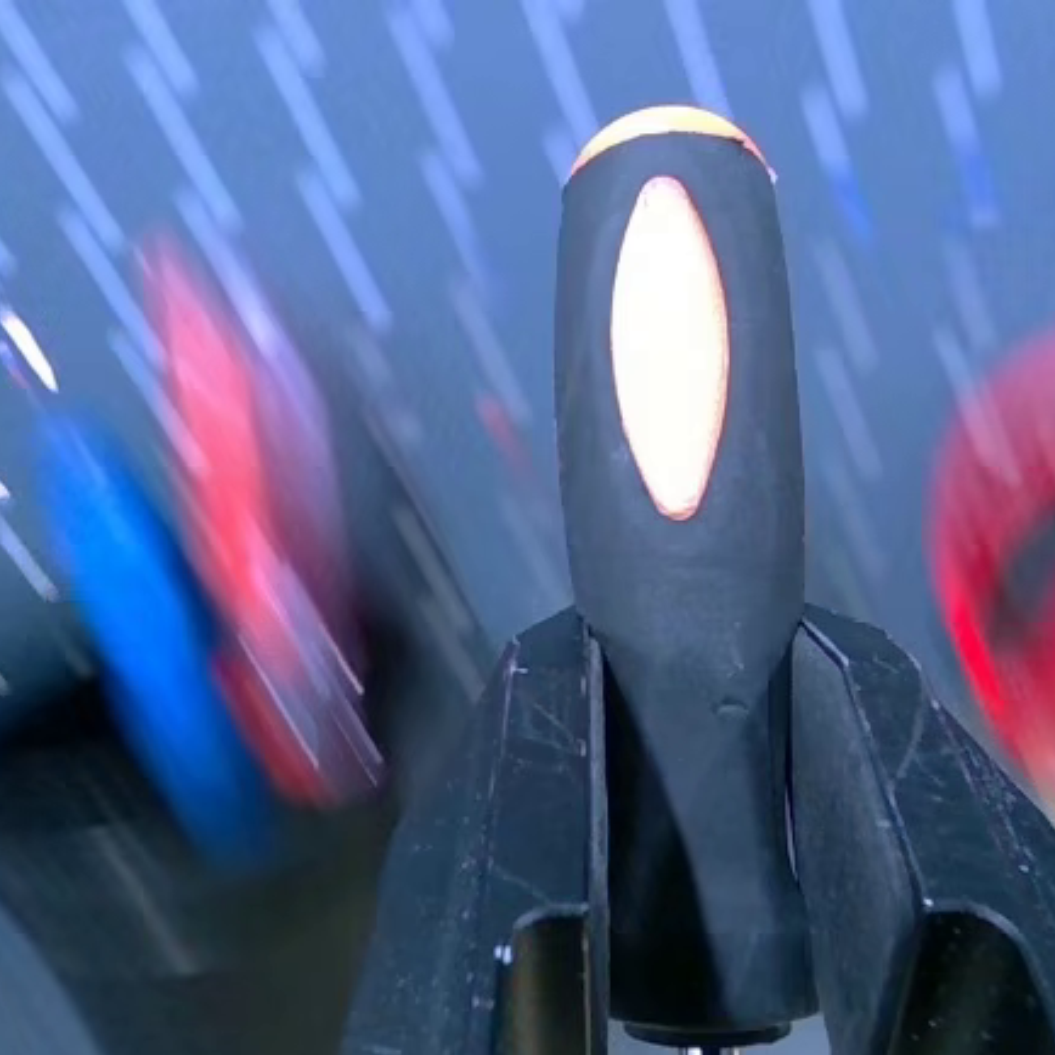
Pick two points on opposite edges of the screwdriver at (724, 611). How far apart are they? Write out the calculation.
True size ≈ 2.0 cm
Endpoints: (585, 622), (801, 606)
Apparent size = √((801 - 585)² + (622 - 606)²) = 217 px
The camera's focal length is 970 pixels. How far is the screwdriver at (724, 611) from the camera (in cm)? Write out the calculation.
Distance = focal length · true size / apparent size = 970 · 2.0 / 217 = 8.9 cm
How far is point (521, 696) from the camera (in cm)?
7.8
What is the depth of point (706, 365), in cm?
8.7
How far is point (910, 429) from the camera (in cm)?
21.6
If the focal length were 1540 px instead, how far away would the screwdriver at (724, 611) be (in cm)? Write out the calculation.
Distance = focal length · true size / apparent size = 1540 · 2.0 / 217 = 14.2 cm
